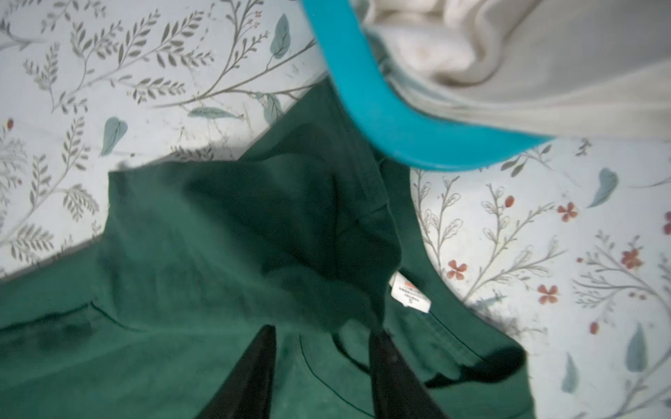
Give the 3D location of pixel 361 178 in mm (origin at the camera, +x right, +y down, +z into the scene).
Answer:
(23, -15, 145)

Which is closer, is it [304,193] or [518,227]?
[304,193]

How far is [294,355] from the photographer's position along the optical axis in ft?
0.55

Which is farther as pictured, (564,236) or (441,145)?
(564,236)

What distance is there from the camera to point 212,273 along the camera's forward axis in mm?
146

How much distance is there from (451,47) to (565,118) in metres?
0.03

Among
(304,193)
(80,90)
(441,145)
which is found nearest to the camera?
(441,145)

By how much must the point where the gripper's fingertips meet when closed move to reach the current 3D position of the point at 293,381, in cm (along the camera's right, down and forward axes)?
(-2.0, 6.8, 7.3)

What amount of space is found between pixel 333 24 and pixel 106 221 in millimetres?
210

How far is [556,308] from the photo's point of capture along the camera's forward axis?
161 mm

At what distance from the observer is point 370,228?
5.79 inches

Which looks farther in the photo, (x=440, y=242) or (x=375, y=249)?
(x=440, y=242)

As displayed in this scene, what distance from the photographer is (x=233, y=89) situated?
0.18m

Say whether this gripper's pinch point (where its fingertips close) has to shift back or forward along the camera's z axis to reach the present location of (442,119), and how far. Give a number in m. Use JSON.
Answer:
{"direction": "back", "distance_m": 0.029}

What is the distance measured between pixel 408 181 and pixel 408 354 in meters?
0.12

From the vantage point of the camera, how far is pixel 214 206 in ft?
0.45

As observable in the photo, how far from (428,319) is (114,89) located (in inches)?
11.29

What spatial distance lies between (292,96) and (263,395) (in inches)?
6.54

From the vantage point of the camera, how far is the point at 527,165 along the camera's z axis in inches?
6.43

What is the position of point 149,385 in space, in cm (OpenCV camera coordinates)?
(-12.8, 12.5, 17.3)

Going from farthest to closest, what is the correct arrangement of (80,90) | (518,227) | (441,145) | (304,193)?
(80,90), (518,227), (304,193), (441,145)

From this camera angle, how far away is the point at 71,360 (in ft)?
0.54

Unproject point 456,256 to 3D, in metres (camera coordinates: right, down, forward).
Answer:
(0.094, 0.034, 0.167)

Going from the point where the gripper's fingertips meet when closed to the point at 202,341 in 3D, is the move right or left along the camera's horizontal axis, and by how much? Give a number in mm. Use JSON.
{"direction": "left", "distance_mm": 85}

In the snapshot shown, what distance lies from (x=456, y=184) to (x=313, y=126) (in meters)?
0.11

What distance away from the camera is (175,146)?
18.1cm

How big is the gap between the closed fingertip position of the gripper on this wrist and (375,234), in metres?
0.07
